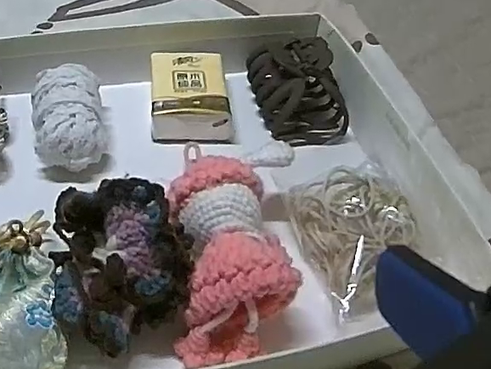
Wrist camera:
**If someone who confuses left with right were asked to point at the object on the left here, which would they point at, the pink crocheted doll or the pale yarn ball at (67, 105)?**
The pink crocheted doll

**Is the pale yarn ball neither right of the centre nor in the exact middle of the photo?**
Yes

